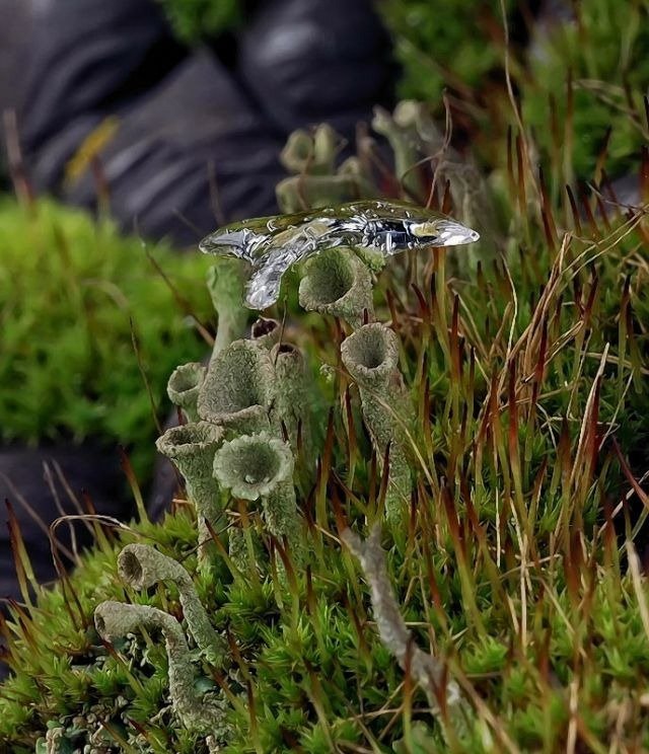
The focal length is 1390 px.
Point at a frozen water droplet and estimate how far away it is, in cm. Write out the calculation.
Pixel: (326, 234)
Endpoints: (202, 250), (474, 230)
Apparent size = √((474 − 202)² + (250 − 230)²) = 273 px
Real size ≈ 2.1 cm
Depth = focal length × real size / apparent size = 1390 × 2.1 / 273 = 10.7 cm
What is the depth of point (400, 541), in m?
0.111
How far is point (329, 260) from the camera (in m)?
0.111
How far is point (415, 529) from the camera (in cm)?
10.8
